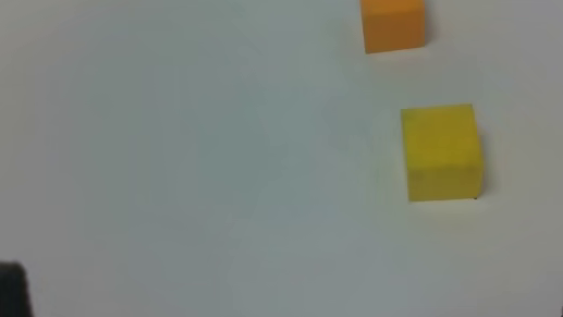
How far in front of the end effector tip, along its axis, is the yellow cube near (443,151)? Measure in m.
0.227
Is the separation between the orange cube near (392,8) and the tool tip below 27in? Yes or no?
yes
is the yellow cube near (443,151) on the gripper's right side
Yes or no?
yes
